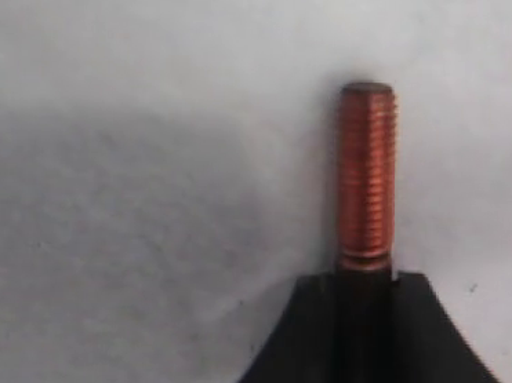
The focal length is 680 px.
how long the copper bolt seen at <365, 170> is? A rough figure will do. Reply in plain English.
About 0.03 m, I think.

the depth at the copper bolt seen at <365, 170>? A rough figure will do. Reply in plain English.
The copper bolt seen at <365, 170> sits about 0.11 m away.

